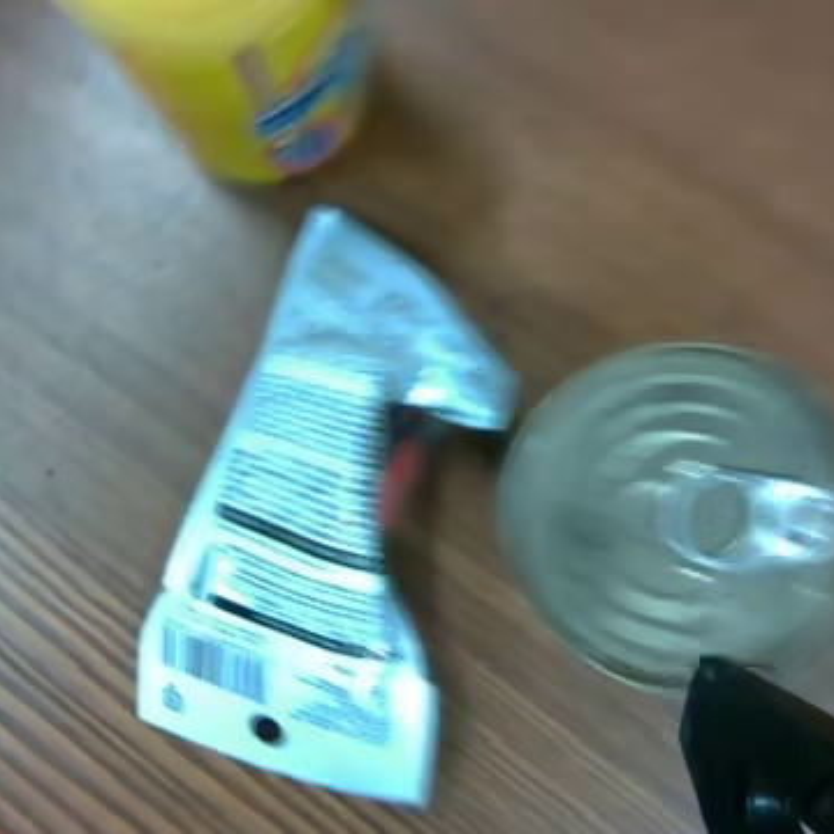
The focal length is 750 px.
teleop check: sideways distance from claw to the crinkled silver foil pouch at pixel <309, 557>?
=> left by 3 millimeters
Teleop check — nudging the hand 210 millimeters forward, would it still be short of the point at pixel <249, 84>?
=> no
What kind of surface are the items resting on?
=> They are resting on a brown surface with a wood grain.
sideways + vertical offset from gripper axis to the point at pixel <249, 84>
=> left by 15 millimeters, up by 69 millimeters
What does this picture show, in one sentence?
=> It shows a blurry view from above of a pull-tab tin, a shiny printed packet and a yellow container.
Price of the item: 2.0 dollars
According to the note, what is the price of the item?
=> The item's price is 2.0 dollars.
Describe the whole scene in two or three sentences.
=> A crumpled, light-coloured packet with printed text and a barcode lies next to a round metal tin with a pull tab. A yellow container with a colourful label stands near the top, and a black object pokes in at the bottom right corner. The view is from above and rather blurry.
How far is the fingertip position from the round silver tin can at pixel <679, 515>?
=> around 103 millimeters
